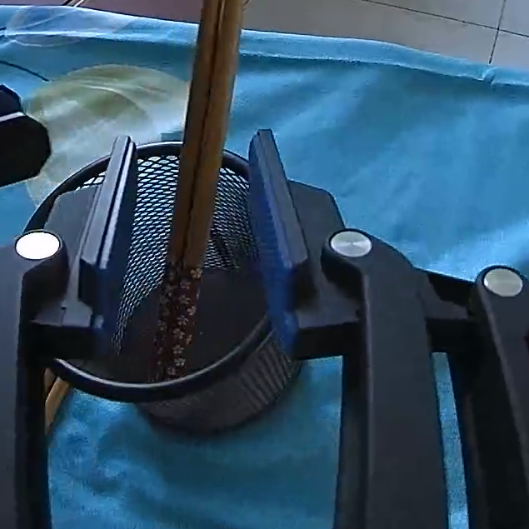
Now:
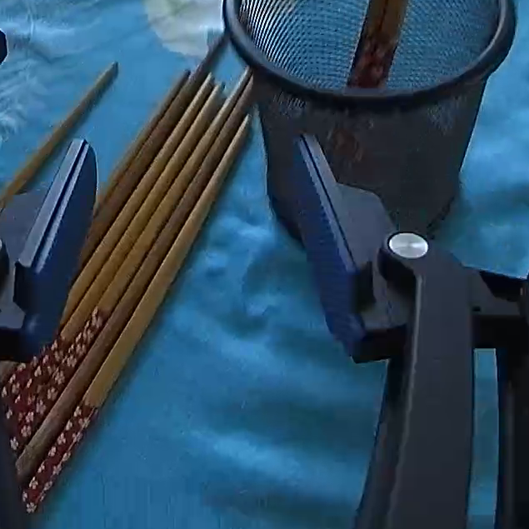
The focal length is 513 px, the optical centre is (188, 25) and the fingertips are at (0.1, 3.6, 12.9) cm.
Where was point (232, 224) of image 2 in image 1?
[87, 398]
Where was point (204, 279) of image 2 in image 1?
[67, 444]
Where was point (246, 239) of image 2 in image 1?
[98, 413]
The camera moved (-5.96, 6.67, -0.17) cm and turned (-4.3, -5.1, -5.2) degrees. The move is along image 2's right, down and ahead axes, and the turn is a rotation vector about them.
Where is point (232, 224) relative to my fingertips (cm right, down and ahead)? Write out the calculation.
Match in image 1: (87, 398)
Lens distortion: too large to triangulate
Depth ≈ 20.1 cm
Right of the camera ≈ 1.8 cm
Down from the camera ≈ 8.3 cm
Offset = (right, down, depth) - fingertips = (1.8, 8.3, 20.1) - (0.1, 3.6, 12.9) = (1.7, 4.7, 7.2) cm
If I closed now, would that point be between the fingertips? no
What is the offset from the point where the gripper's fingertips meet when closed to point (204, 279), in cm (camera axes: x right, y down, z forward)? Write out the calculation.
Match in image 1: (67, 444)
Lens distortion: too large to triangulate
Depth ≈ 18.4 cm
Right of the camera ≈ 0.6 cm
Down from the camera ≈ 10.0 cm
Offset = (right, down, depth) - fingertips = (0.6, 10.0, 18.4) - (0.1, 3.6, 12.9) = (0.5, 6.4, 5.5) cm
If I closed now, would that point be between the fingertips? no
